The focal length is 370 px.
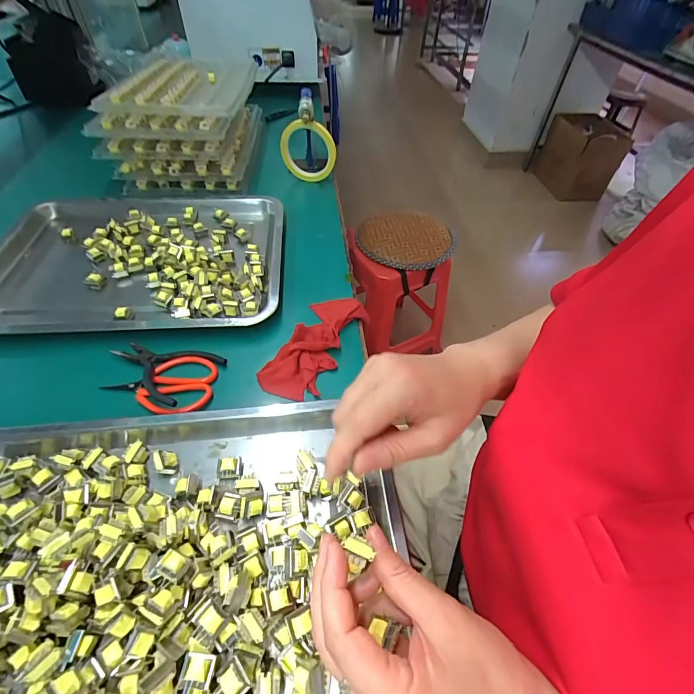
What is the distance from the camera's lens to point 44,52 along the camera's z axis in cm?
78.9

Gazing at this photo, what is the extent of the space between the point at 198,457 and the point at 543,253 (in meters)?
1.828

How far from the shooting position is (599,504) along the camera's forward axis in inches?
6.98

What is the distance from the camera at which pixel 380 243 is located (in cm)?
101.9

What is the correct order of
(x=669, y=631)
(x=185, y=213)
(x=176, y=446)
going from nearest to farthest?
(x=669, y=631) → (x=176, y=446) → (x=185, y=213)

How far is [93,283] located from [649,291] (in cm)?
55.7

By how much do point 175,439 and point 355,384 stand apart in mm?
206

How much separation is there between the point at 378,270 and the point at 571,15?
5.619 feet

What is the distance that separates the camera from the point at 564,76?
177.1cm

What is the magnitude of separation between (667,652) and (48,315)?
0.595m

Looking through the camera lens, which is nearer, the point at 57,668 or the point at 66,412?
the point at 57,668

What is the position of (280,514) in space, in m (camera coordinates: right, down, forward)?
(-0.054, 0.137, 0.302)

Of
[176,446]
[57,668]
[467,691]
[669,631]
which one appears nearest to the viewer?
[669,631]

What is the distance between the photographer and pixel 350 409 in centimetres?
23.6

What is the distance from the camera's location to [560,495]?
0.194 metres

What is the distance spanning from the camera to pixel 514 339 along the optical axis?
302mm

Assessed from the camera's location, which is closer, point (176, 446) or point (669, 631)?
point (669, 631)

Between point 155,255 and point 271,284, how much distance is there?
165mm

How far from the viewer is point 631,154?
1.871 m

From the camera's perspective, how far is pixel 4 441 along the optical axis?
0.332 meters

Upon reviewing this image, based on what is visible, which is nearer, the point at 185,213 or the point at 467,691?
the point at 467,691

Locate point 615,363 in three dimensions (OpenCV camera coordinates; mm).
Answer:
(138, 8, 190)

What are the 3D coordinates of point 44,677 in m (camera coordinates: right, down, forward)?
(-0.188, 0.205, 0.229)
